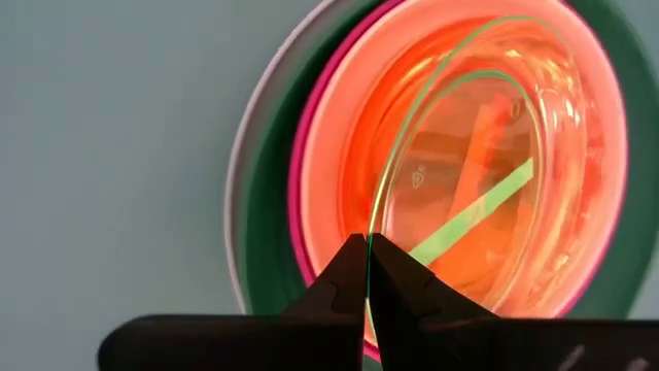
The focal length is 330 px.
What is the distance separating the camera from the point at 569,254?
0.199 metres

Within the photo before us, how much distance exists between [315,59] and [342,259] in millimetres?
98

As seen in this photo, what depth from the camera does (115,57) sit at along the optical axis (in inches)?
5.16

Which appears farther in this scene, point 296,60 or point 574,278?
point 574,278

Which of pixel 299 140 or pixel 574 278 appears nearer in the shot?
pixel 299 140

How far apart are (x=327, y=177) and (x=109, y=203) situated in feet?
0.301

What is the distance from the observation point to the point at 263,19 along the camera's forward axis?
14.9cm

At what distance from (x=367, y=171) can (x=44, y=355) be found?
155 millimetres

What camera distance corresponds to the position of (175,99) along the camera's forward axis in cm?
14.1

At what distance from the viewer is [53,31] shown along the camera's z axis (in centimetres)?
12.3

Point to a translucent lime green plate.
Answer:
[452,123]

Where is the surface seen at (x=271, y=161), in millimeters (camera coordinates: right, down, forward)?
(-27, -12, 147)

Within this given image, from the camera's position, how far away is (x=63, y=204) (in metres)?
0.132

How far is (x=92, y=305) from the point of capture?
0.455 ft

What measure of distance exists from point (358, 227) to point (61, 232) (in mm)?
123

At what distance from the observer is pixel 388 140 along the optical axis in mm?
154

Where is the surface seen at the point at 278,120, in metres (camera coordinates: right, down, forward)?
(-0.024, -0.030, 0.146)
